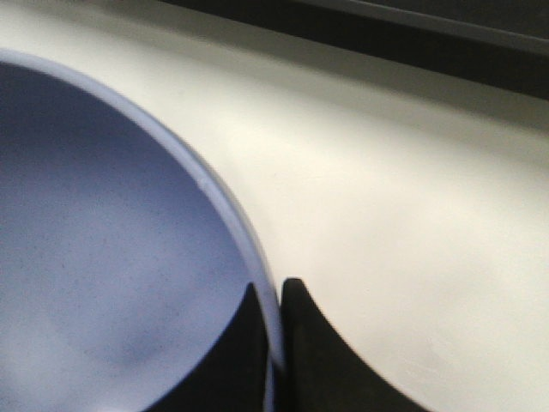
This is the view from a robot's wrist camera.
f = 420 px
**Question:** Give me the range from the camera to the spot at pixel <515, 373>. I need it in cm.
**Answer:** 33.2 cm

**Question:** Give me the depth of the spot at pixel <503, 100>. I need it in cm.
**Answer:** 28.2 cm

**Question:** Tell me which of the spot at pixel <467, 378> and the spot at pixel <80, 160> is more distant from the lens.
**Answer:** the spot at pixel <467, 378>

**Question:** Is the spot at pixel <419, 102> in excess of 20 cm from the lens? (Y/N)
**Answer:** Y

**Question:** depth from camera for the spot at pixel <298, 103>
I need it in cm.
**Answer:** 34.8 cm

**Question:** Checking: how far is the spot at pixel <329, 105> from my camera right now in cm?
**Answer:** 33.6 cm

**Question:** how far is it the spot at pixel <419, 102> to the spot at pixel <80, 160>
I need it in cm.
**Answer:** 24.4 cm

